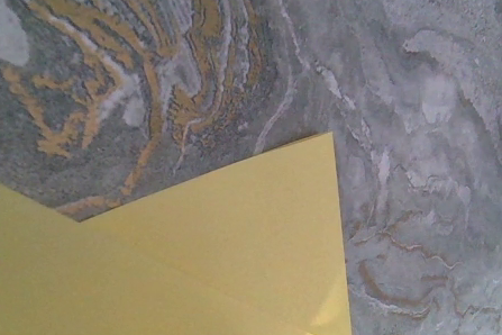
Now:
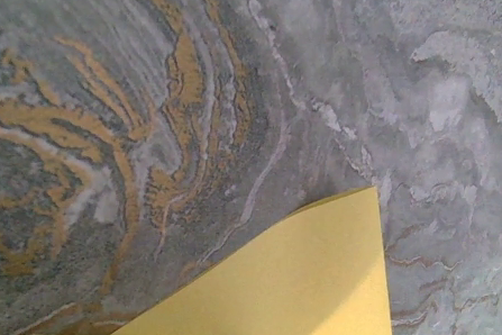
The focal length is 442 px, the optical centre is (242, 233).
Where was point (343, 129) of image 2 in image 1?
[343, 97]
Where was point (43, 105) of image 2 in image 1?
[87, 5]
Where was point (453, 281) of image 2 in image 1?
[453, 282]
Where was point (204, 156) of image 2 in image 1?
[221, 88]
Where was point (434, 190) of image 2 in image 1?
[430, 180]
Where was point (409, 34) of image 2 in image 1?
[400, 25]
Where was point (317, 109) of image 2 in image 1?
[320, 72]
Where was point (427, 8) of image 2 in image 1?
[415, 6]
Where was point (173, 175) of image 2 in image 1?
[193, 98]
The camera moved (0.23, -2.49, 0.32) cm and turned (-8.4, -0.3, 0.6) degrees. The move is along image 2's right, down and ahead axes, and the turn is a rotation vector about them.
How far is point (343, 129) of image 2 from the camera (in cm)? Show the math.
In image 1: (343, 97)
Lens distortion: small
With the camera's turn undone = (343, 97) rotated by (8.4, 0.3, -0.6) degrees = (350, 21)
Parallax in y = 21 − 129 = -108 px
Pixels from centre = 21 − 233 = -212 px
Depth = (focal length × move down − pixels from centre × move ahead) / parallax = (442 × (-2.49) − (-212) × 0.32) / (-108) = (-1100.58 − (-67.84)) / (-108) = -1032.74 / (-108) = 9.6 cm
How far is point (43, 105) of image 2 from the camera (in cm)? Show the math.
In image 1: (87, 5)
Lens distortion: small
With the camera's turn undone = (87, 5) rotated by (8.4, 0.3, -0.6) degrees = (72, -82)
Parallax in y = -82 − 105 = -187 px
Pixels from centre = -82 − 233 = -315 px
Depth = (focal length × move down − pixels from centre × move ahead) / parallax = (442 × (-2.49) − (-315) × 0.32) / (-187) = (-1100.58 − (-100.8)) / (-187) = -999.78 / (-187) = 5.3 cm
